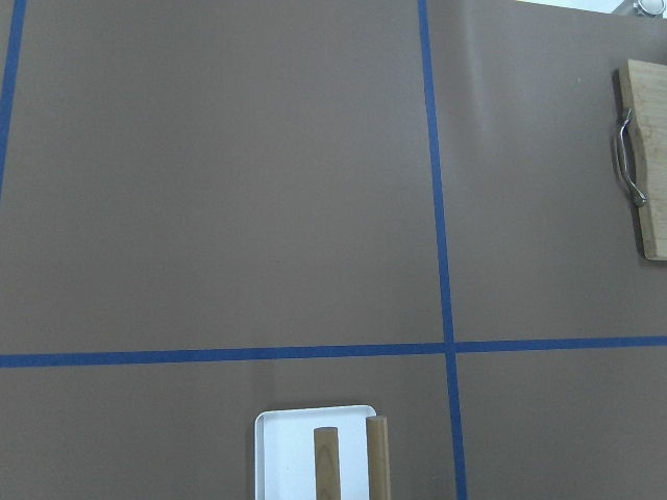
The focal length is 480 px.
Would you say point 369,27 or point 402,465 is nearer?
point 402,465

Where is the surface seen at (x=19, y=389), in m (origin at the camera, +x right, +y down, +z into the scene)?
(-0.248, 0.108, 0.381)

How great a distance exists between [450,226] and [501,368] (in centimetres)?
14.7

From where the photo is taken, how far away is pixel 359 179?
48.0 cm

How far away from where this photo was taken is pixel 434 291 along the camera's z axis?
0.47 metres

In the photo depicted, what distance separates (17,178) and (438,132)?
398mm

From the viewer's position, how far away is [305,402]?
424mm

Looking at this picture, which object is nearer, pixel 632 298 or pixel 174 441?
pixel 174 441

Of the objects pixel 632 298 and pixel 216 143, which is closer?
pixel 216 143

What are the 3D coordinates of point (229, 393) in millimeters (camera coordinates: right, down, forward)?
(-89, 120, 413)

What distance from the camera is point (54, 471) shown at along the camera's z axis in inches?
14.74

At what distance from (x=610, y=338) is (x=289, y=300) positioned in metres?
0.34

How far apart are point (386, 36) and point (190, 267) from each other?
32.0 centimetres

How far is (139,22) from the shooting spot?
466 mm

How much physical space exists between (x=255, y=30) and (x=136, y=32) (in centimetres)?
11.5

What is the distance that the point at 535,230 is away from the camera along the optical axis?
1.673 ft

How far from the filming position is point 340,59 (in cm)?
50.5

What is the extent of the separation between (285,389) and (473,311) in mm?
197

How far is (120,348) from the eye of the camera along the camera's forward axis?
15.85 inches

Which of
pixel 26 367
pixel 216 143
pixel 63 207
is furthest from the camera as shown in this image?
pixel 216 143

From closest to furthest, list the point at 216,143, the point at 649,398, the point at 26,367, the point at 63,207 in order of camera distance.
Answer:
the point at 26,367
the point at 63,207
the point at 216,143
the point at 649,398

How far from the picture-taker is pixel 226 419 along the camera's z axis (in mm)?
408

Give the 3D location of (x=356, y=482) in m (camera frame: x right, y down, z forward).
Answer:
(0.020, 0.198, 0.417)
